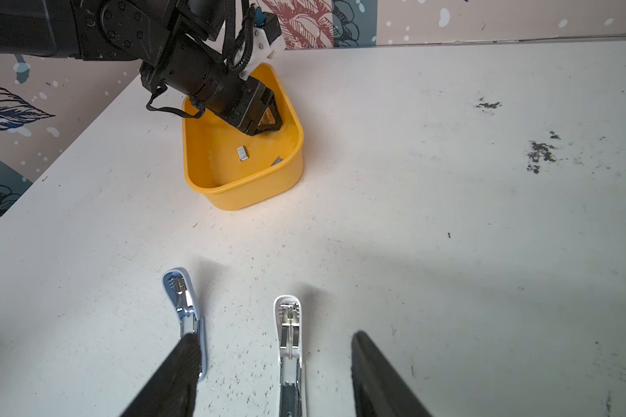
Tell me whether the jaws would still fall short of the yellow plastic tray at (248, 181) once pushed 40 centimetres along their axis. no
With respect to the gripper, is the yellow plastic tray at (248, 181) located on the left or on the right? left
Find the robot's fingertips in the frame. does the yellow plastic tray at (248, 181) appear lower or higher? higher
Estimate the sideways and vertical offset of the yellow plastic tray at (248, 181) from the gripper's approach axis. 2.9 centimetres to the left, 4.9 centimetres down
